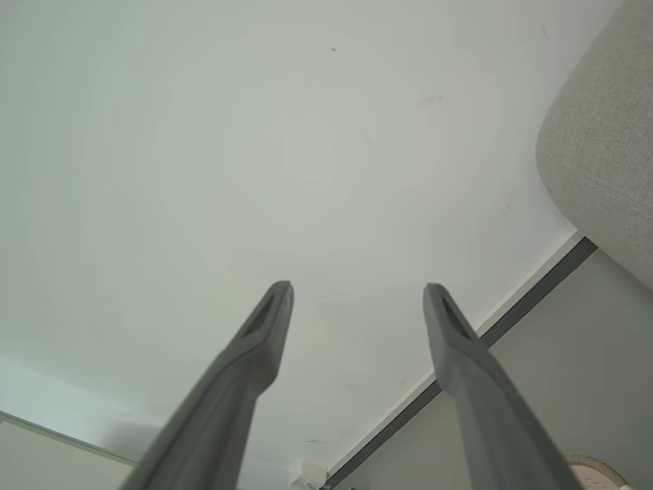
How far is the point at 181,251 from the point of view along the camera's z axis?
697 mm

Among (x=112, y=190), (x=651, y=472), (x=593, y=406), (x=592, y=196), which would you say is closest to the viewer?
(x=592, y=196)

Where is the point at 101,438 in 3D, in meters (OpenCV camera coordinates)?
(-0.659, 0.563, 0.961)

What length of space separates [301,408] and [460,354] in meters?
0.930

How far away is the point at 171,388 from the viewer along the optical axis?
2.951 feet

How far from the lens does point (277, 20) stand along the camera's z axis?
1.640 feet

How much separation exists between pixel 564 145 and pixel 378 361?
2.031ft

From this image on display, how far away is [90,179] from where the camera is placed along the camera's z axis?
64.0 centimetres

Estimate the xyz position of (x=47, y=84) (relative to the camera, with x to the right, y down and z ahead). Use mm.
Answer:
(-442, -254, 568)

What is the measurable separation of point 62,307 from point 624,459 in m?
1.113

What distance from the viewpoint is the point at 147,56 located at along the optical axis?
0.539m

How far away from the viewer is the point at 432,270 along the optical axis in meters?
0.662

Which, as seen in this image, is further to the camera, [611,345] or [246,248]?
[246,248]

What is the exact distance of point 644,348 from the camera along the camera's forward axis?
434 millimetres

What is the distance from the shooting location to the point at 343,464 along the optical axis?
97.6 centimetres

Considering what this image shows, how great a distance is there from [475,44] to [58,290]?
0.950 meters

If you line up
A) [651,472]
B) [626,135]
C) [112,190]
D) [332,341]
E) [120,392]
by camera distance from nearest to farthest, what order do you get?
[626,135] < [651,472] < [112,190] < [332,341] < [120,392]

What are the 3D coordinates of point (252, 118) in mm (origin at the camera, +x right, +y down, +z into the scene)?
(-121, -203, 566)

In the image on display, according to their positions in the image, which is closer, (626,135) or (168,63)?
(626,135)

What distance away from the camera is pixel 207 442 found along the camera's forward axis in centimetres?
6.1

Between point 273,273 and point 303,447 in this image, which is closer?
point 273,273

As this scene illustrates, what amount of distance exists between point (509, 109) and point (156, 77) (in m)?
0.556

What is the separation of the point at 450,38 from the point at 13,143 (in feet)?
2.440
